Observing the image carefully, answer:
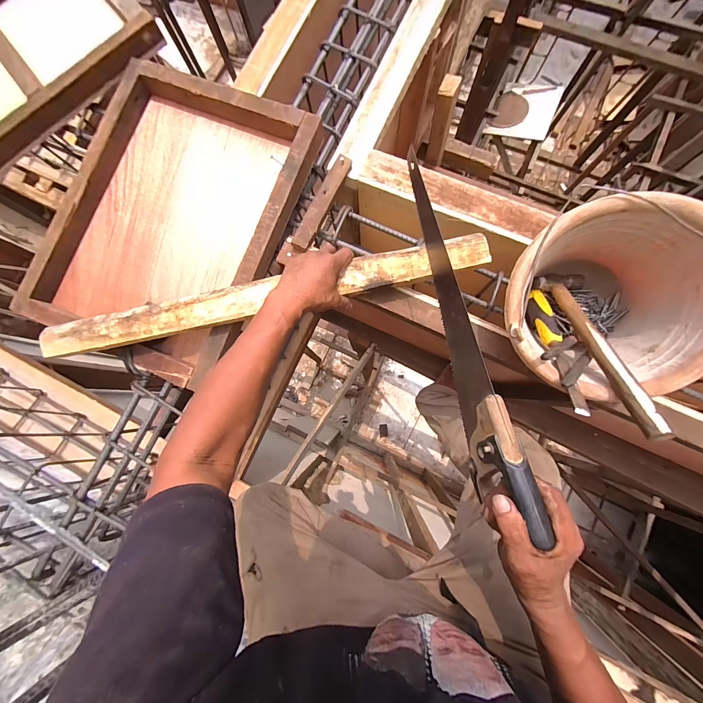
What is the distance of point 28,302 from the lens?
1.758 ft

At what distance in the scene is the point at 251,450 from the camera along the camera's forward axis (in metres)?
0.88

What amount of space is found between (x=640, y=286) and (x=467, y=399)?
0.33 meters

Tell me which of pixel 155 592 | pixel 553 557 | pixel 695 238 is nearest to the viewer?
pixel 155 592

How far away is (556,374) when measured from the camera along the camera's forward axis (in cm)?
40.7

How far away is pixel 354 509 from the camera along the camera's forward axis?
5.597 ft

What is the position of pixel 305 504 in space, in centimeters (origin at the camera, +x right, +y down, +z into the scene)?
(-9.4, 31.0, 60.4)

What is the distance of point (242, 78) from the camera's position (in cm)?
60.2

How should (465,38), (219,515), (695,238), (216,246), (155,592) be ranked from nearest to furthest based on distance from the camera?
(155,592), (219,515), (695,238), (216,246), (465,38)

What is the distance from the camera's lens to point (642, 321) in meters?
0.45

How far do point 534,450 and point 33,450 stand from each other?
1.31 metres

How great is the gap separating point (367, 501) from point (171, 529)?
1.92 metres

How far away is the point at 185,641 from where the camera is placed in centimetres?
17.6

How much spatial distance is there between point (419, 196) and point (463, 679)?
18.85 inches

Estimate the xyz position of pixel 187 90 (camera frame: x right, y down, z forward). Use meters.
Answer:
(-0.306, -0.488, 0.555)

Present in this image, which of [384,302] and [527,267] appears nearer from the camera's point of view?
[527,267]

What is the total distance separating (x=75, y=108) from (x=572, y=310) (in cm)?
108.0

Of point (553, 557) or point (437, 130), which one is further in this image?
point (437, 130)

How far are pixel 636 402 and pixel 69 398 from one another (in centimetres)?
136.0

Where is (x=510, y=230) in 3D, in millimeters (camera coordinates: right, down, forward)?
(279, -213, 521)

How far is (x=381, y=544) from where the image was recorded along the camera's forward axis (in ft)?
2.34

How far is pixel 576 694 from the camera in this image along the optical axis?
0.28m

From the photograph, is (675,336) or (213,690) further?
(675,336)
